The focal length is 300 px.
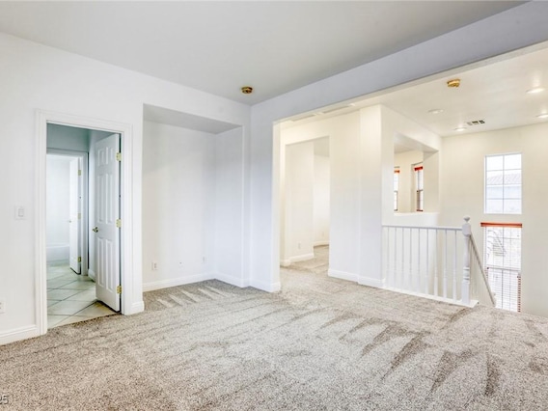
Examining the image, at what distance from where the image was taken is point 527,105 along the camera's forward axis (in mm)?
4959

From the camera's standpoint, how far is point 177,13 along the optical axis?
2.34 metres

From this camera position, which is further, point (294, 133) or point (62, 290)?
point (294, 133)

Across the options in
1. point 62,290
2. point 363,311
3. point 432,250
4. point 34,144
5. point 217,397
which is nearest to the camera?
point 217,397

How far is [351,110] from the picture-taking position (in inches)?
199

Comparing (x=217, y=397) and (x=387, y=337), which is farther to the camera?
(x=387, y=337)

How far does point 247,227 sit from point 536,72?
410cm

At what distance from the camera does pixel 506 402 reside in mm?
1962

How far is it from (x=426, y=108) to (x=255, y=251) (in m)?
3.65

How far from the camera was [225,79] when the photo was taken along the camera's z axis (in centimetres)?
361

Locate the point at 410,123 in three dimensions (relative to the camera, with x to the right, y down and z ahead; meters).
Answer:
(2.53, -1.53, 5.67)

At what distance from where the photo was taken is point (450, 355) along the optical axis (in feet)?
8.36

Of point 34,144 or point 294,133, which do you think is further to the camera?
point 294,133

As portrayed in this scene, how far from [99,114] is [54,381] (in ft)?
8.10

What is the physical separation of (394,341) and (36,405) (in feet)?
9.03

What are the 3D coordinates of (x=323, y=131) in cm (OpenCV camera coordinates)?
(91, -137, 560)

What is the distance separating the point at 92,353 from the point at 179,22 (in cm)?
285

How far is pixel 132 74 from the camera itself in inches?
132

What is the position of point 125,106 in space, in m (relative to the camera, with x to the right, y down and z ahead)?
(-1.67, -1.11, 3.31)

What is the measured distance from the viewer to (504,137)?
6.61 metres

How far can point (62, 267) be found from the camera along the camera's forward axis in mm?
5846

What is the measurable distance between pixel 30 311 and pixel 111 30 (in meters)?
2.64

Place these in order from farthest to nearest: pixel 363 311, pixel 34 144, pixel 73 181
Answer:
1. pixel 73 181
2. pixel 363 311
3. pixel 34 144
